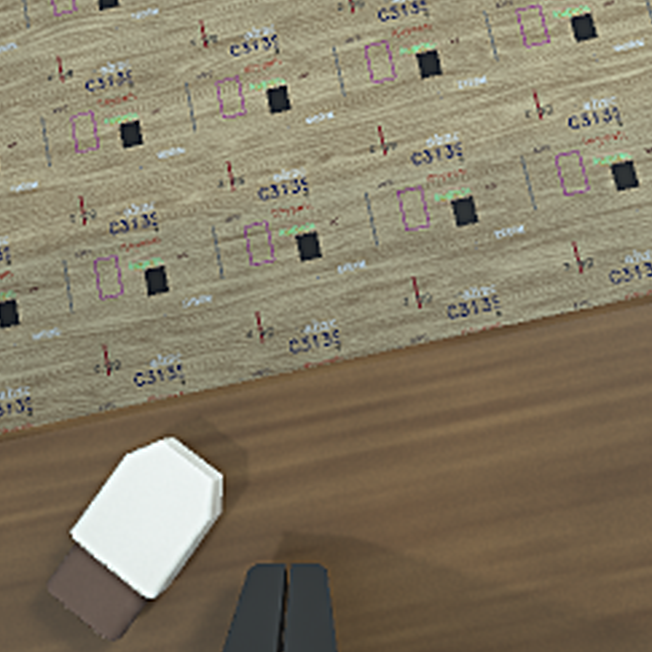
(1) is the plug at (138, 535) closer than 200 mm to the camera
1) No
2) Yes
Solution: 2) Yes
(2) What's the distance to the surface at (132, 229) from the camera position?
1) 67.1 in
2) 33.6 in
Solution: 2) 33.6 in
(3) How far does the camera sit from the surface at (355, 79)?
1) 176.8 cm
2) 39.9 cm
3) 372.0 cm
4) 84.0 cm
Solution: 4) 84.0 cm
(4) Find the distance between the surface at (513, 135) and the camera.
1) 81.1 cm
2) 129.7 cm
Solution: 1) 81.1 cm
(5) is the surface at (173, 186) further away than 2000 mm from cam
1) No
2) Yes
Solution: 1) No
